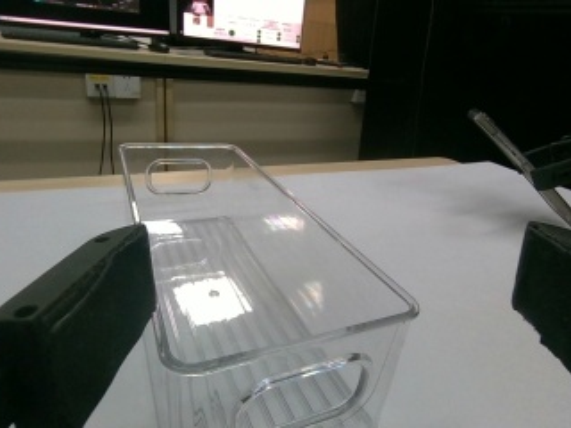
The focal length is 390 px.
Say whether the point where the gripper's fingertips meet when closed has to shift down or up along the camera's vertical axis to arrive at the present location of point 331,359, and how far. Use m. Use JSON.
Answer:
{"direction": "down", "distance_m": 0.047}

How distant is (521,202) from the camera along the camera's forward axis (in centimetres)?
51.9

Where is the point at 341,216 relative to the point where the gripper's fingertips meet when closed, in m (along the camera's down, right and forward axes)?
(-0.004, 0.047, 0.300)

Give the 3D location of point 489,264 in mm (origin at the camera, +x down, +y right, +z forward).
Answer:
(46, 185, 344)

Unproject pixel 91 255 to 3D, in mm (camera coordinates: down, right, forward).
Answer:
(8, -36, 73)

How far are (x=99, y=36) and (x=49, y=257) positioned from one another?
1.613 metres

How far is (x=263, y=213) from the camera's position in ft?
0.960

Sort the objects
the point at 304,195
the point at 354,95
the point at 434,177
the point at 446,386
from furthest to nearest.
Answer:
the point at 354,95, the point at 434,177, the point at 304,195, the point at 446,386

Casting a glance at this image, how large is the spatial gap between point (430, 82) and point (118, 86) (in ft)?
3.913

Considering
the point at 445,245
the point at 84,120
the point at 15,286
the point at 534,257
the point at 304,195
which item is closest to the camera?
the point at 534,257

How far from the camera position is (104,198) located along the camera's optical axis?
395mm

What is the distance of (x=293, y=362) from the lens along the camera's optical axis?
5.24 inches

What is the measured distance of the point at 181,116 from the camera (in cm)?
152.4

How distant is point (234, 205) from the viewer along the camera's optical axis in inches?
14.00

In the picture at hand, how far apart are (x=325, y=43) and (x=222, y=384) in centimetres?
251.6

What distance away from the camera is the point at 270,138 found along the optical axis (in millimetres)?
1773

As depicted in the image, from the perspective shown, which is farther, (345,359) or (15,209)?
(15,209)

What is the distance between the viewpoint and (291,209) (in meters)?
0.244

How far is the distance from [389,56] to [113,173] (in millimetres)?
1147

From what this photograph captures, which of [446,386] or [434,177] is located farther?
[434,177]

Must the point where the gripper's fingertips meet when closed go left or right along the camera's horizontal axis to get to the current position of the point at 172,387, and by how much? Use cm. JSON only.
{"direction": "left", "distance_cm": 4.7}

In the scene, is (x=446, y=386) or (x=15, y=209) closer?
(x=446, y=386)

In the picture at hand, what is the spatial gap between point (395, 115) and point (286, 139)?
51.0cm

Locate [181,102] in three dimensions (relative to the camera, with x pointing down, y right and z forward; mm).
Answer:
(-432, -404, 1502)

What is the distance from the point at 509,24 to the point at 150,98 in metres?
1.348

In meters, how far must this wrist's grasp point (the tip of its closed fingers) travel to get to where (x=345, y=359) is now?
0.058

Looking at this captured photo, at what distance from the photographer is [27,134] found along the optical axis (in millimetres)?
1272
